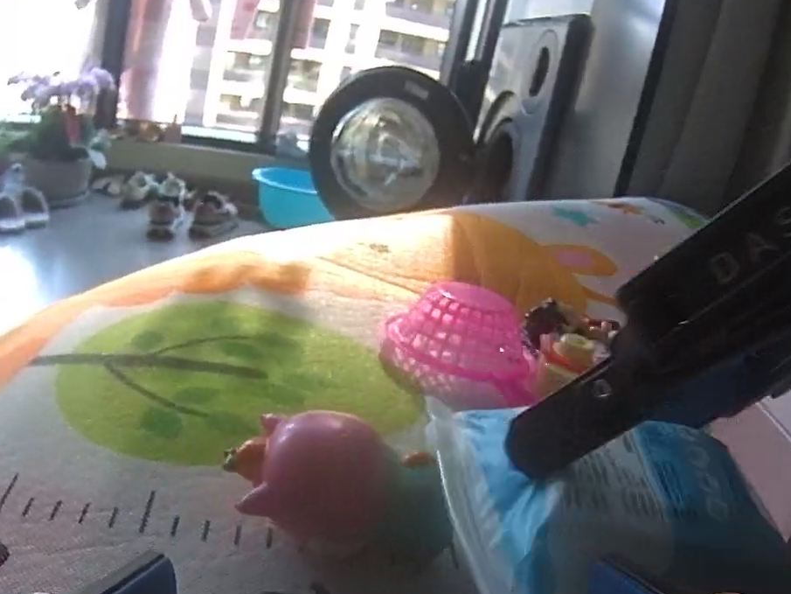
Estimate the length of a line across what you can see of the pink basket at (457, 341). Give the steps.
Actual size ≈ 6.7 cm
Edge pixels: (385, 344), (523, 344)
Size in the image = 523 - 385 = 138 px
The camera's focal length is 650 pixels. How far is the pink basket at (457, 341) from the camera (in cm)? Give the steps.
Depth = focal length * actual size / size in the image = 650 * 6.7 / 138 = 31.6 cm
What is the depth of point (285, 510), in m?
0.170
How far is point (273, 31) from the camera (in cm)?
212.4
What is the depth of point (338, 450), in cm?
17.1
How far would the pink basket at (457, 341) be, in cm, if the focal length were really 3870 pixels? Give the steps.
Depth = focal length * actual size / size in the image = 3870 * 6.7 / 138 = 187.9 cm
